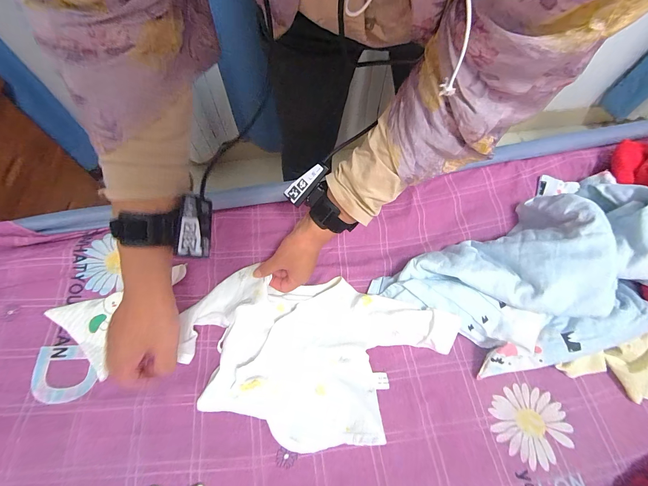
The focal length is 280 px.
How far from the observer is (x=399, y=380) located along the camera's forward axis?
0.407 meters

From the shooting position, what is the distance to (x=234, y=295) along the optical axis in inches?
17.52

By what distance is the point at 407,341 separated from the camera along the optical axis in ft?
1.377

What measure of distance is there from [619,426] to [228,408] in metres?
0.541

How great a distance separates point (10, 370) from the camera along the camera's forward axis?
0.411 metres

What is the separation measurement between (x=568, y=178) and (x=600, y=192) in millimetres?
162

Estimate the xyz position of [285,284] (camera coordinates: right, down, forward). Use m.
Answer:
(-0.060, 0.066, 0.433)

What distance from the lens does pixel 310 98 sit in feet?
1.848

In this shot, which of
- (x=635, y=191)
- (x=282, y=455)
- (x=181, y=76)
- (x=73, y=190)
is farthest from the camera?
(x=73, y=190)

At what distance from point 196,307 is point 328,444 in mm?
268

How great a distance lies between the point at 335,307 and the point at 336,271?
6.5 centimetres

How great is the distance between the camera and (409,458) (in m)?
0.369

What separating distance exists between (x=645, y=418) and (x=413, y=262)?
376mm

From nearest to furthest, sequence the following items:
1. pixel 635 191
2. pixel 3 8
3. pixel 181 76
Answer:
1. pixel 181 76
2. pixel 635 191
3. pixel 3 8

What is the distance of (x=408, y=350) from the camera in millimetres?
428

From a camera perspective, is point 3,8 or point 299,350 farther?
point 3,8

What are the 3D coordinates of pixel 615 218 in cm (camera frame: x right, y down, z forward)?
(44.2, -3.8, 41.9)

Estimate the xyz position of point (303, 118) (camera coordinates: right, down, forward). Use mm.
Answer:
(-44, -263, 584)

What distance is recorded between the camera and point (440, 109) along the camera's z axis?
0.830ft

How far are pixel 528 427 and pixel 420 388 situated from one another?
148 mm

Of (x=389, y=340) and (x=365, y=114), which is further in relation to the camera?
(x=365, y=114)

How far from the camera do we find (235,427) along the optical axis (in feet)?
1.230

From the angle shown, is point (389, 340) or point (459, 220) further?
point (459, 220)
